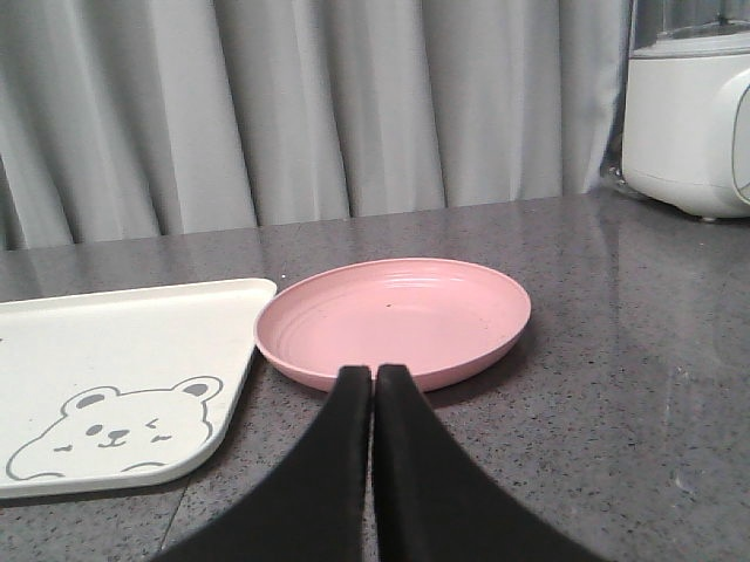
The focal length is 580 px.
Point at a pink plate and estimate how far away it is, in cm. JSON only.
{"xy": [393, 317], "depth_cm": 46.2}
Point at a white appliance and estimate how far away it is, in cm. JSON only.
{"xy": [690, 105], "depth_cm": 57.4}
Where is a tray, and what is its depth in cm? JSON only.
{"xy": [118, 364], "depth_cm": 43.7}
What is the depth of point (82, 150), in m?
0.771
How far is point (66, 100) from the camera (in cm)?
74.8
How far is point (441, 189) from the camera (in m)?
0.782
